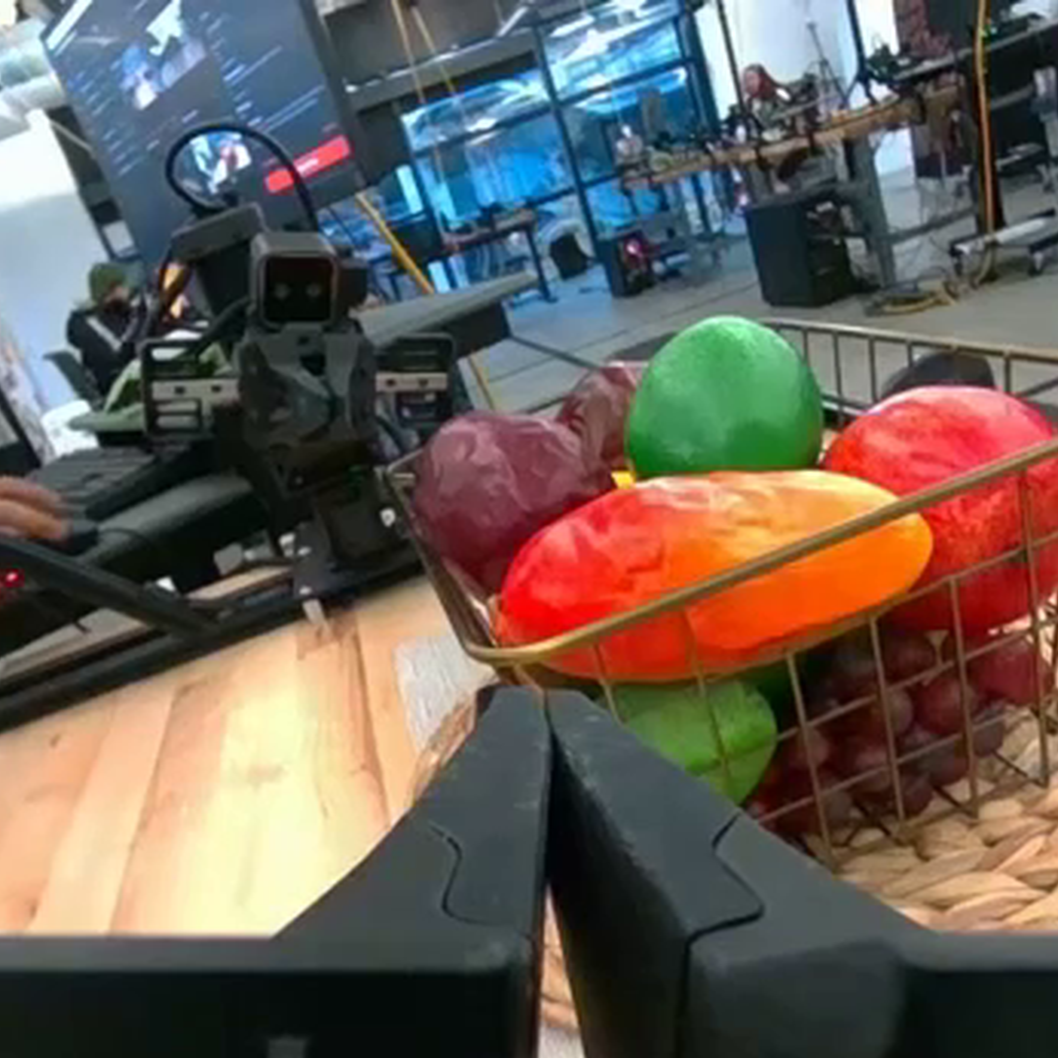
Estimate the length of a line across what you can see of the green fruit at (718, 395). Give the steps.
Physical size ≈ 6.1 cm
Endpoints: (637, 399), (818, 391)
Apparent size = √((818 - 637)² + (399 - 391)²) = 181 px
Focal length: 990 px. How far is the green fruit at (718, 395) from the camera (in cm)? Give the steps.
Distance from the camera = focal length × physical size / apparent size = 990 × 6.1 / 181 = 33.4 cm
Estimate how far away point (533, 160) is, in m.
5.158
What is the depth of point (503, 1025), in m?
0.037
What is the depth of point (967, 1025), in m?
0.036
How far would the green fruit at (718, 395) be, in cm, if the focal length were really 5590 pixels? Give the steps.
Distance from the camera = focal length × physical size / apparent size = 5590 × 6.1 / 181 = 188.4 cm
